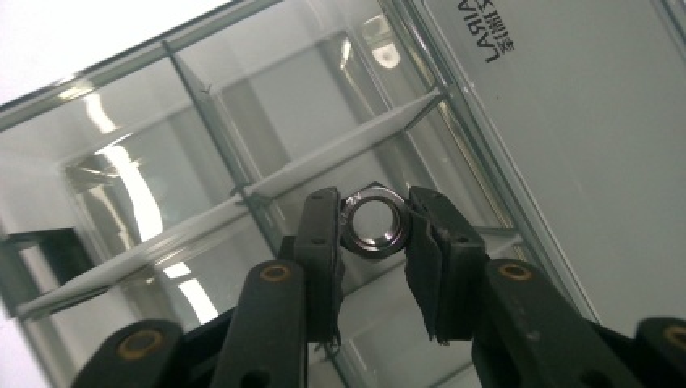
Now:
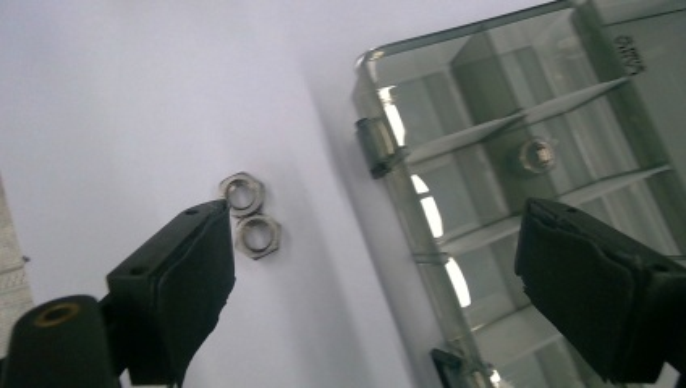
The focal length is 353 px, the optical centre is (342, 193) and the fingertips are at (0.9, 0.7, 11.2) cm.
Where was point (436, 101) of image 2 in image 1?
[194, 150]
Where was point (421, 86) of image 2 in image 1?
[168, 131]
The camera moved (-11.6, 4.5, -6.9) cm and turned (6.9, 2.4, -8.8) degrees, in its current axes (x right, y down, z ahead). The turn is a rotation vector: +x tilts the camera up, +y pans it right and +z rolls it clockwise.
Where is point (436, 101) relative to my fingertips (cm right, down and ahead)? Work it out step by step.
Match in image 1: (194, 150)
Lens distortion: small
Corrected for the turn = (194, 150) rotated by (-6.9, -2.4, 8.8) degrees = (183, 169)
Disparity in x = 183 − 436 = -253 px
Pixels from centre = 183 − 342 = -159 px
Depth = (focal length × move right − pixels from centre × move ahead) / disparity = (353 × (-11.6) − (-159) × (-6.9)) / (-253) = (-4094.8 − 1097.1) / (-253) = -5191.9 / (-253) = 20.5 cm
Right of the camera = (x − centre x) × depth / focal length = (436 − 342) × 20.5 / 353 = 5.5 cm
Down from the camera = (y − centre y) × depth / focal length = (101 − 193) × 20.5 / 353 = -5.3 cm
From the fingertips = (right, down, depth) − fingertips = (5.5, -5.3, 20.5) − (0.9, 0.7, 11.2) = (4.6, -6.0, 9.3) cm
Between the fingers? no
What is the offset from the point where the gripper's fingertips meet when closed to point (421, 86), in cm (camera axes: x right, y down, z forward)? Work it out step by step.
Match in image 1: (168, 131)
Lens distortion: small
Corrected for the turn = (168, 131) rotated by (-6.9, -2.4, 8.8) degrees = (161, 146)
Disparity in x = 161 − 421 = -260 px
Pixels from centre = 161 − 342 = -181 px
Depth = (focal length × move right − pixels from centre × move ahead) / disparity = (353 × (-11.6) − (-181) × (-6.9)) / (-260) = (-4094.8 − 1248.9) / (-260) = -5343.7 / (-260) = 20.6 cm
Right of the camera = (x − centre x) × depth / focal length = (421 − 342) × 20.6 / 353 = 4.6 cm
Down from the camera = (y − centre y) × depth / focal length = (86 − 193) × 20.6 / 353 = -6.2 cm
From the fingertips = (right, down, depth) − fingertips = (4.6, -6.2, 20.6) − (0.9, 0.7, 11.2) = (3.7, -6.9, 9.4) cm
Between the fingers? no
